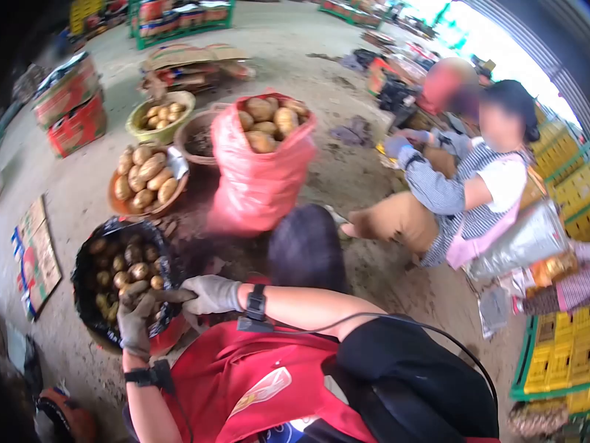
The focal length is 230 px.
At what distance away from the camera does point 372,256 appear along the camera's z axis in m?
1.028

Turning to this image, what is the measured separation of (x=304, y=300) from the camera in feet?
1.262

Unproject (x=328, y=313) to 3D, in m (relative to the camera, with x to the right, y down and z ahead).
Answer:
(0.057, 0.160, 0.370)

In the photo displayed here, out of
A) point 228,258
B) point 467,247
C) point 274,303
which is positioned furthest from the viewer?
point 228,258

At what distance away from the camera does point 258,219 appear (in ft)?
2.522

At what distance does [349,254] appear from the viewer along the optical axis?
1.001 metres

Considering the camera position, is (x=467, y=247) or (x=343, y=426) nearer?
(x=343, y=426)

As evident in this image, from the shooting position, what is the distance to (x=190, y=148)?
94.8 cm

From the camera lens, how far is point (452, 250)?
744 millimetres

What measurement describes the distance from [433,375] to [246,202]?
2.310ft

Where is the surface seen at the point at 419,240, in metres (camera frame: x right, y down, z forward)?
(0.412, 0.060, 0.673)

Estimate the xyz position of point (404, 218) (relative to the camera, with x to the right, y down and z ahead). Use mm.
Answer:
(305, -10, 585)

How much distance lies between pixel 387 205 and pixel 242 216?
488mm

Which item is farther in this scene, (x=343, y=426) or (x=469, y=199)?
(x=469, y=199)

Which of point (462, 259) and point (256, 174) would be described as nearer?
point (256, 174)

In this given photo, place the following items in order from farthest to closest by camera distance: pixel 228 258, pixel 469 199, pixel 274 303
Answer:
pixel 228 258 > pixel 469 199 > pixel 274 303

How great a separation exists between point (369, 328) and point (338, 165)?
1.105 metres

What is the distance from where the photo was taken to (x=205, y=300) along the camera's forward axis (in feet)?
1.291

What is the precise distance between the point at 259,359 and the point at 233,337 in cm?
20.9

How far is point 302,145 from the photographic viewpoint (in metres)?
0.585

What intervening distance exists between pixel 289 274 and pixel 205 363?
1.076 ft

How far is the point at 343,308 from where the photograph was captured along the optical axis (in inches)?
14.20

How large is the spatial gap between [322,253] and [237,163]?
0.320 metres
